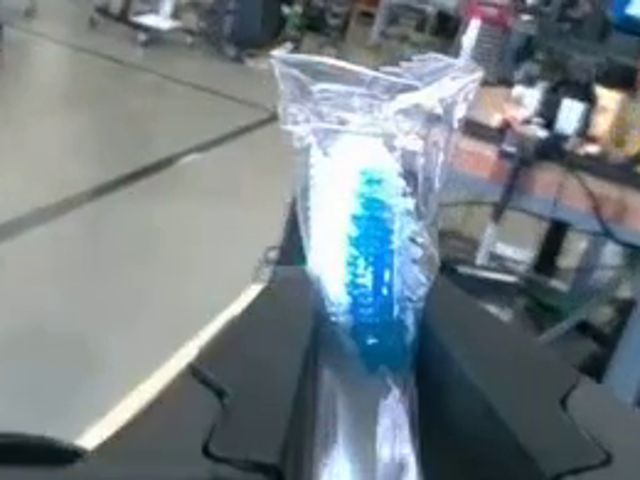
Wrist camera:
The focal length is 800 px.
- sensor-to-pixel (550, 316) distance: 227 centimetres.
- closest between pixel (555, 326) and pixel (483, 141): Pixel (483, 141).
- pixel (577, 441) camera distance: 6 centimetres.
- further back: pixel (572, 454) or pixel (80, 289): Pixel (80, 289).
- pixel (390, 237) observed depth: 10 centimetres.
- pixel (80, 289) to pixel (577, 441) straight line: 233 centimetres.
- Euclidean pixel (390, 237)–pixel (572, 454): 4 centimetres.
